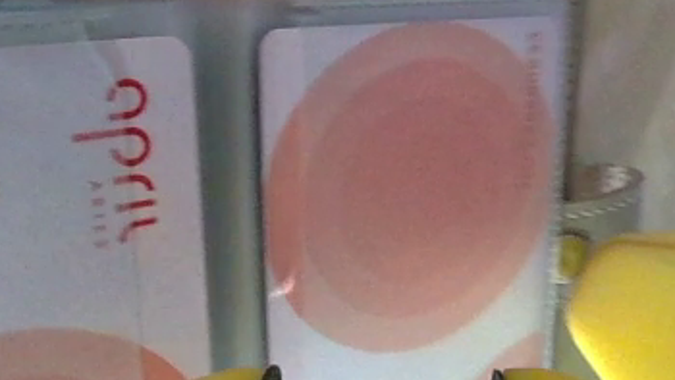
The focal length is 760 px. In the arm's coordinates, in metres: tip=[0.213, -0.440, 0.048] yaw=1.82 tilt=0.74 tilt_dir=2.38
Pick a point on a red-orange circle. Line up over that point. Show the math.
Red-orange circle: at (405, 207)
Where the gripper would land: (299, 304)
Error right in the picture: about 0.018 m
Error up in the picture: about 0.012 m
Picture right, in the arm's axes = (cos(yaw), sin(yaw)) = (cos(1.82), sin(1.82)) = (-0.247, 0.969)
Picture up, in the arm's axes = (-sin(yaw), cos(yaw)) = (-0.969, -0.247)
Move = error right * picture right + error up * picture up = 0.018 * (-0.247, 0.969) + 0.012 * (-0.969, -0.247) = (-0.016, 0.014) m
New position = tip + move = (0.213, -0.440) + (-0.016, 0.014) = (0.197, -0.426) m
Length of the move = sqrt((-0.016)^2 + 0.014^2) = 0.021 m
Lined up before the move (within 0.02 m)? 0.021 >= 0.02, so no
